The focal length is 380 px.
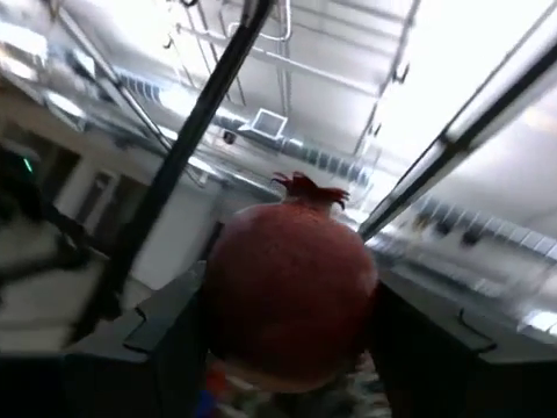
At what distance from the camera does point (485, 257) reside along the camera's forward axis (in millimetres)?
3773

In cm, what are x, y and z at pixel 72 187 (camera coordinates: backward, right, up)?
(-441.6, -255.8, 26.8)

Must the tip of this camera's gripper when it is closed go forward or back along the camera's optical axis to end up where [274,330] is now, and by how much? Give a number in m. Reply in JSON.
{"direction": "back", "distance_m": 0.031}

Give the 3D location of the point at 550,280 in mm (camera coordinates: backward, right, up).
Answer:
(-3647, 2500, -659)

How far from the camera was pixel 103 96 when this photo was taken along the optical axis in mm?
3970

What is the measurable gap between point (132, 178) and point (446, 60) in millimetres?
3750

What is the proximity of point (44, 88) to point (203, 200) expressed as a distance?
229.3 cm

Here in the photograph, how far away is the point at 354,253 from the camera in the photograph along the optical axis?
8.6 centimetres

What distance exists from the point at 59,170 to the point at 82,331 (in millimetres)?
4501

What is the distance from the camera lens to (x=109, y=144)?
464.3cm

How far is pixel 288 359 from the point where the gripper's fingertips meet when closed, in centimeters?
3.3

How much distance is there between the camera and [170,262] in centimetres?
479.7

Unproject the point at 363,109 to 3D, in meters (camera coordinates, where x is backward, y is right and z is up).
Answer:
(-3.069, 0.676, 0.796)

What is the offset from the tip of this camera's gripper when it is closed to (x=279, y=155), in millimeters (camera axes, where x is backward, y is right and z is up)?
(-3890, -3, 593)

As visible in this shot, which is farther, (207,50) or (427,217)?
(427,217)

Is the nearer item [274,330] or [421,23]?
[274,330]

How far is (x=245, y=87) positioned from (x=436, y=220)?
2.195 m

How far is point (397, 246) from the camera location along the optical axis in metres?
4.202

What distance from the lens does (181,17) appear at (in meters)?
2.840

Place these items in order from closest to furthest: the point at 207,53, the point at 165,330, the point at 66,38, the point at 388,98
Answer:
1. the point at 165,330
2. the point at 388,98
3. the point at 207,53
4. the point at 66,38

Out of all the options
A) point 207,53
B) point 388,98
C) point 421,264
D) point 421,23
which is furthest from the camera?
point 421,264

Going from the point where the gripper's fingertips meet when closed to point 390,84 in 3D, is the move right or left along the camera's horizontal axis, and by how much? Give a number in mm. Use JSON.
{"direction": "right", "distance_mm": 786}

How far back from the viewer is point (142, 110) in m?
4.038

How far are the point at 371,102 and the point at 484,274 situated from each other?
2280mm

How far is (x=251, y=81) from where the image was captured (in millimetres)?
3422

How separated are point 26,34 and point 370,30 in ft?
10.798
